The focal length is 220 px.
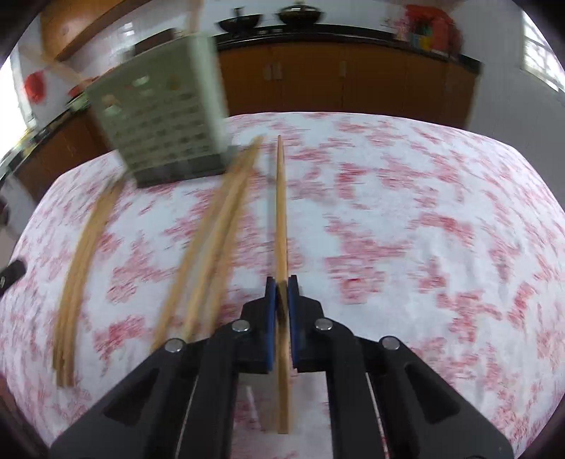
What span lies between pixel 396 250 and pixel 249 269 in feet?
0.343

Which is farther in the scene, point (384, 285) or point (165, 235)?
point (165, 235)

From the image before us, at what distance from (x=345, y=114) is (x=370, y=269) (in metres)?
0.262

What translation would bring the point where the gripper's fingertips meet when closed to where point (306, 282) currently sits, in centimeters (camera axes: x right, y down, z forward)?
(1.4, -0.4, 0.3)

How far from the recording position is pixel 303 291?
12.8cm

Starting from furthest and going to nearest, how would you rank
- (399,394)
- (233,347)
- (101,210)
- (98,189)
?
(98,189) → (101,210) → (233,347) → (399,394)

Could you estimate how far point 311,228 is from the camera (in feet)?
0.521

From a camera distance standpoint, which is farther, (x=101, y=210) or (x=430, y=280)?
(x=101, y=210)

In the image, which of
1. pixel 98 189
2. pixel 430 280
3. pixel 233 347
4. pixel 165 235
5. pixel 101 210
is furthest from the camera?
pixel 98 189

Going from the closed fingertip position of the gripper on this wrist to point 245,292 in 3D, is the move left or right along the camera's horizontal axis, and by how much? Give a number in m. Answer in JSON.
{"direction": "left", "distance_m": 0.023}

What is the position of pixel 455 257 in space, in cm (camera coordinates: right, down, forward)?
(13.5, 2.1, 12.8)

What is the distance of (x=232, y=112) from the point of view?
3.957ft

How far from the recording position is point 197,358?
6.7cm

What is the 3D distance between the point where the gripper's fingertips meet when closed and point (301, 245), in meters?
0.035

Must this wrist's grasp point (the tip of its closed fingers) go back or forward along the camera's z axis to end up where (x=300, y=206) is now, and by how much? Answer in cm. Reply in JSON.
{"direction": "forward", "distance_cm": 4.4}

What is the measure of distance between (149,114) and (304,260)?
0.185 metres

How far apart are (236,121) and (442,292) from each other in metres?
0.327

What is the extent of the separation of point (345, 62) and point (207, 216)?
51.42 inches

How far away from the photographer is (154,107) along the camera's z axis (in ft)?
0.480

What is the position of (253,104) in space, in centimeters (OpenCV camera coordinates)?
(-17.7, -77.9, 117.6)

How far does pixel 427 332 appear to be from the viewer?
10.0 centimetres

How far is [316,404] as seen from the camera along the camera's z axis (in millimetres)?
85

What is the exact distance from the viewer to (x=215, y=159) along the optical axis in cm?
20.2

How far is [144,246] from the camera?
16.1 centimetres

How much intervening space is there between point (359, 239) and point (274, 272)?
64mm

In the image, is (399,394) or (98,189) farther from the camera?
(98,189)

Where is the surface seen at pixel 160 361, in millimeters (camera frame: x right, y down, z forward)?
(-42, 45, 56)
